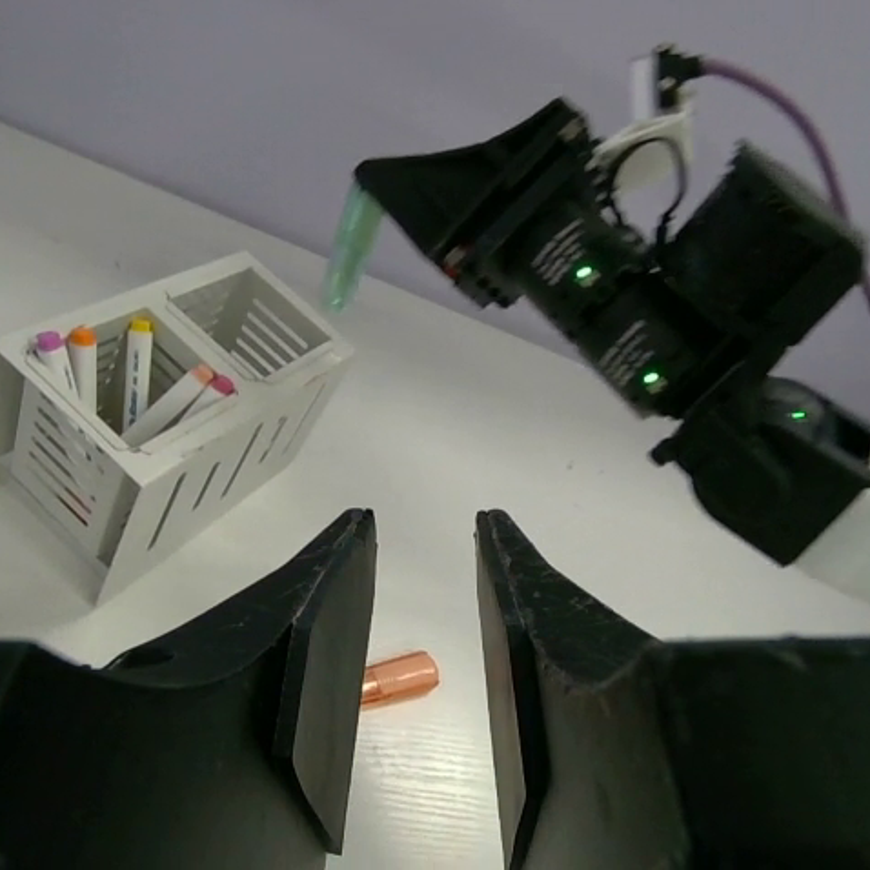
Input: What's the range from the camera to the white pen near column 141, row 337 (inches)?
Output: 16.0
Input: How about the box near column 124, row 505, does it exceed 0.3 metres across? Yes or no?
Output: no
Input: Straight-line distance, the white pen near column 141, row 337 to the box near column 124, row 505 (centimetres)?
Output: 10.5
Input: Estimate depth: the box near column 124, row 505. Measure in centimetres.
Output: 35.7
